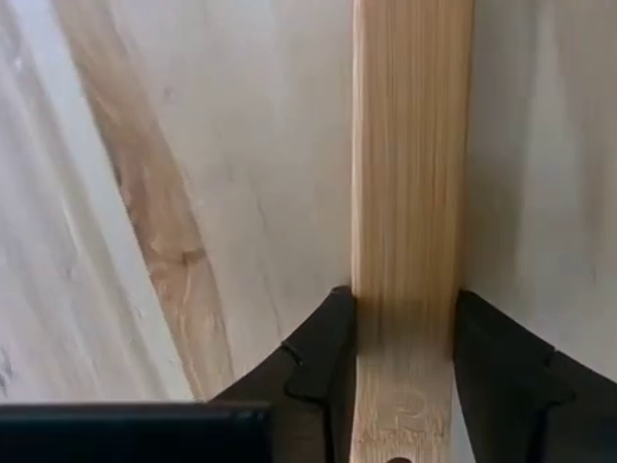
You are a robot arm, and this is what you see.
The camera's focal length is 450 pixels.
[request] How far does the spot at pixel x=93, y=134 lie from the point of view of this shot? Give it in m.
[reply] I'd estimate 0.086 meters.
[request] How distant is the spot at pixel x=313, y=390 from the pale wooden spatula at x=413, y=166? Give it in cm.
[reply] Estimated: 3.8 centimeters.
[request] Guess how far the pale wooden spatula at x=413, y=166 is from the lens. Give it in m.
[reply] Its depth is about 0.072 meters.
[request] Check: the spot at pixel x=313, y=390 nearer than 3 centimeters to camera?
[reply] No.
